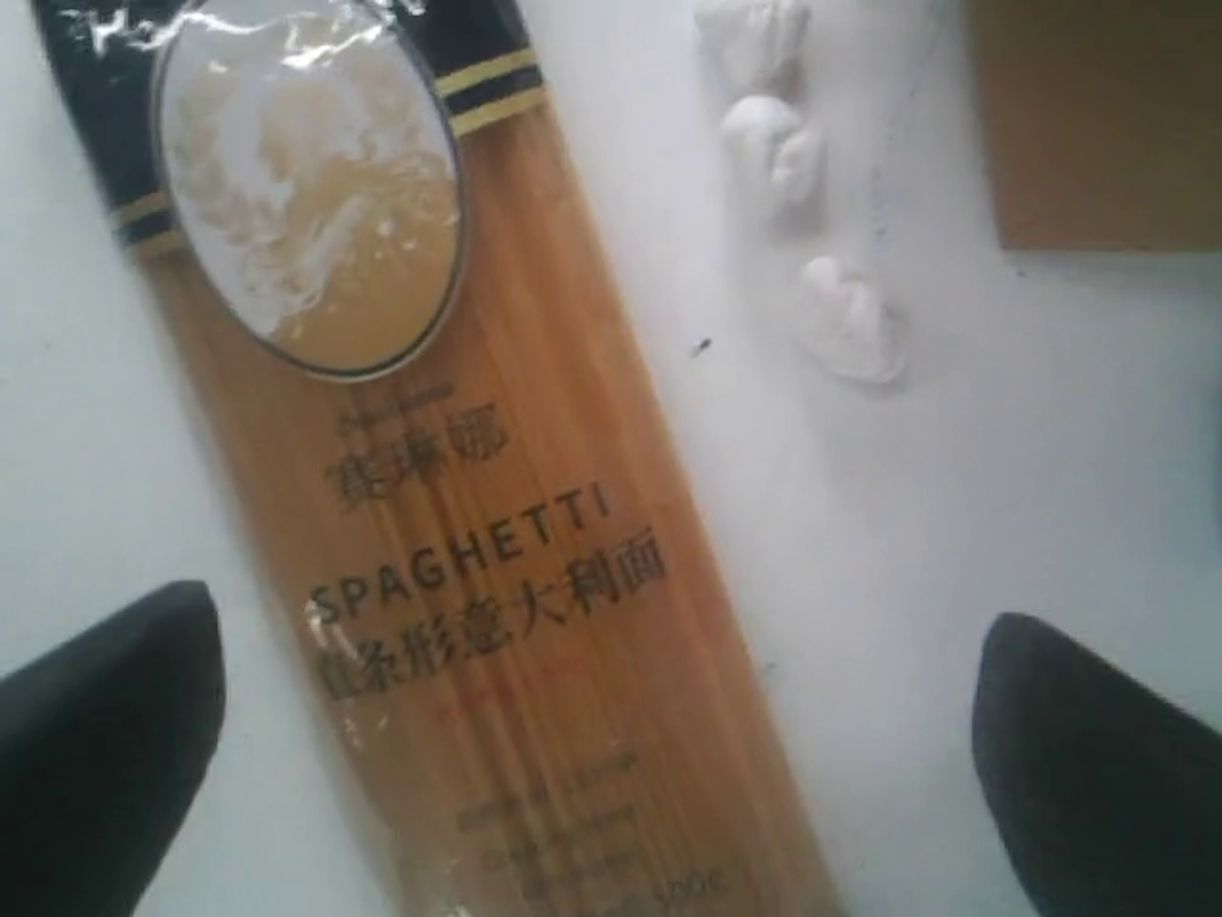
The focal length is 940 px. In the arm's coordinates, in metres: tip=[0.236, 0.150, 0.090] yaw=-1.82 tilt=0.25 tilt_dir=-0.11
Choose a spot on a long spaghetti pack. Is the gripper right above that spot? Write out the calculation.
Long spaghetti pack: at (497, 572)
Going straight down, the gripper lands at: (612, 552)
Offset right in the image: about -0.022 m
Offset up in the image: about -0.003 m
Image right, in the arm's axes = (cos(yaw), sin(yaw)) = (cos(-1.82), sin(-1.82)) = (-0.247, -0.969)
Image up, in the arm's axes = (-sin(yaw), cos(yaw)) = (0.969, -0.247)
Move = offset right * image right + offset up * image up = -0.022 * (-0.247, -0.969) + (-0.003) * (0.969, -0.247) = (0.003, 0.022) m
New position = tip + move = (0.236, 0.150) + (0.003, 0.022) = (0.239, 0.172) m
Distance to move = sqrt(0.003^2 + 0.022^2) = 0.022 m
Lined up (within 0.02 m)? 0.022 >= 0.02, so no
